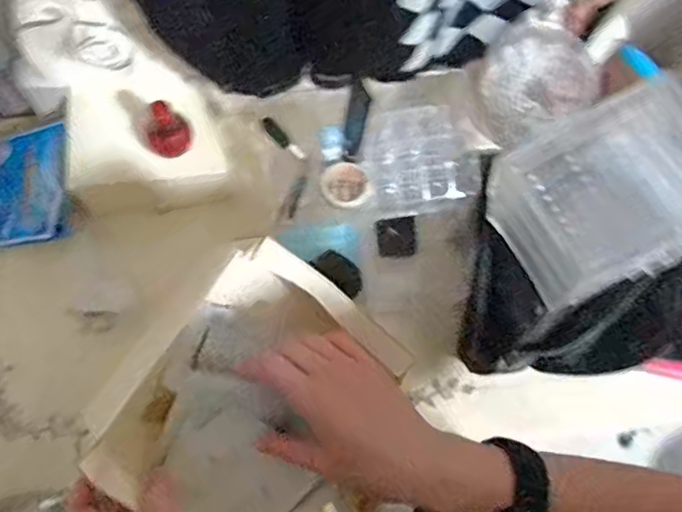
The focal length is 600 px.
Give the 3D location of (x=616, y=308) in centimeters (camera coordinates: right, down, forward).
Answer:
(27.3, 5.1, 62.5)

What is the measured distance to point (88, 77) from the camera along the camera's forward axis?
2.100 feet

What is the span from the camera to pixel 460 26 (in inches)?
24.00

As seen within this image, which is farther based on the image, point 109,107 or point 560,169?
point 109,107

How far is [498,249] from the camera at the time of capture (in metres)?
0.646

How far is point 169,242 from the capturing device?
69.8cm

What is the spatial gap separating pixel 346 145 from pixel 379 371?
0.271 metres

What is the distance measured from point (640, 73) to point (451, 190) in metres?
0.226

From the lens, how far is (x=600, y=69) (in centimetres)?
64.7

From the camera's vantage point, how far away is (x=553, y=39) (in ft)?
2.099

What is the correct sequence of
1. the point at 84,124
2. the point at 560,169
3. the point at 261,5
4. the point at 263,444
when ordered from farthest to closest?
the point at 84,124, the point at 560,169, the point at 261,5, the point at 263,444

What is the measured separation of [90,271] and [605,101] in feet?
1.967

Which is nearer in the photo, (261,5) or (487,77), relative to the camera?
(261,5)

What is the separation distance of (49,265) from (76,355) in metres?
0.106

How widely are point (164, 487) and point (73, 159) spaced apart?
0.416 metres

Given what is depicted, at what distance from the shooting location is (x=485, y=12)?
1.926 ft

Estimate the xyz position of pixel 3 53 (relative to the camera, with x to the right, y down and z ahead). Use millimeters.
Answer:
(-399, -239, 676)

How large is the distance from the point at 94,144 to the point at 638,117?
58.6 centimetres

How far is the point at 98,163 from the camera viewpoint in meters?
0.658

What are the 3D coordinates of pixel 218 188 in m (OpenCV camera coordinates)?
(-0.146, -0.080, 0.700)

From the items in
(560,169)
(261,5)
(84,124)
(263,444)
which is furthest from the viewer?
(84,124)

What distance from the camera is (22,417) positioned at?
25.69 inches
